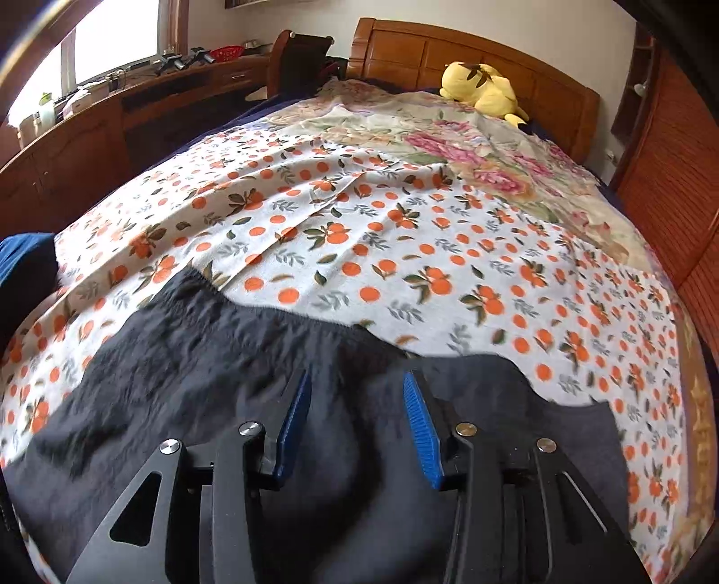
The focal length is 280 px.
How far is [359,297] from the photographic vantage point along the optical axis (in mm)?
257

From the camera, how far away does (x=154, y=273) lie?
0.781ft

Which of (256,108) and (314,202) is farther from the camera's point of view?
(256,108)

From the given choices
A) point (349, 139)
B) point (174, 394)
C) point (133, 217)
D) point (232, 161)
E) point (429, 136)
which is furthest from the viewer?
point (429, 136)

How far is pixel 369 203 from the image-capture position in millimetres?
361

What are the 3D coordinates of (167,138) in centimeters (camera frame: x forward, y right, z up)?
(85.1, -86.1, 75.6)

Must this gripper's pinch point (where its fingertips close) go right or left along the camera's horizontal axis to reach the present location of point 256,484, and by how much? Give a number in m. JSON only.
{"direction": "left", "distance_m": 0.029}

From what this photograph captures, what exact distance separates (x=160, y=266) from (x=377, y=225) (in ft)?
0.86

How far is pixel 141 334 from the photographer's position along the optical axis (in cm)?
17.9

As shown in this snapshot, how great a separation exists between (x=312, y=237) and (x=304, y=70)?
3.889 feet

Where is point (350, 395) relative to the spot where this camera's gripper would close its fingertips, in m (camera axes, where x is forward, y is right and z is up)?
(0.047, -0.006, -0.023)

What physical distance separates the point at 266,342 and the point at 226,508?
0.14 m

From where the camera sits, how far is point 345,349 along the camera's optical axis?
7.94 inches

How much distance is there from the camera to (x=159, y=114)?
734mm

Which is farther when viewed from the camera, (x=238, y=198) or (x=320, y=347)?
(x=238, y=198)

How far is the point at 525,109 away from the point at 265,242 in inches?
60.01

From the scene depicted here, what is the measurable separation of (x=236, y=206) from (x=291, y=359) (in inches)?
9.60

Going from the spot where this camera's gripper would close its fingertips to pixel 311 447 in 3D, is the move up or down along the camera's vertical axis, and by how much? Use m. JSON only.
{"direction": "down", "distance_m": 0.047}

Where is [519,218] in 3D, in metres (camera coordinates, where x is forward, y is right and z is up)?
(0.405, 0.279, 0.153)

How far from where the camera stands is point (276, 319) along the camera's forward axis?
20.3cm

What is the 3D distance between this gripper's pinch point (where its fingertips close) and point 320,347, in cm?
7.3

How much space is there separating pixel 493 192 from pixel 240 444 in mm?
554

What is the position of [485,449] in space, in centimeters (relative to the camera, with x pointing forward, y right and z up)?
(6.4, 3.6, -4.0)

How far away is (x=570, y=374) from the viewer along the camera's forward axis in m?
0.22

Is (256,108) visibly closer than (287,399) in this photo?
No

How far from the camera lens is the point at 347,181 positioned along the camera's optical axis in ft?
1.26

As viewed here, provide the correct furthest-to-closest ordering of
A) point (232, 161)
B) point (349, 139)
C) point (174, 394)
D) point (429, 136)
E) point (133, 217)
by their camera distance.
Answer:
1. point (429, 136)
2. point (349, 139)
3. point (232, 161)
4. point (133, 217)
5. point (174, 394)
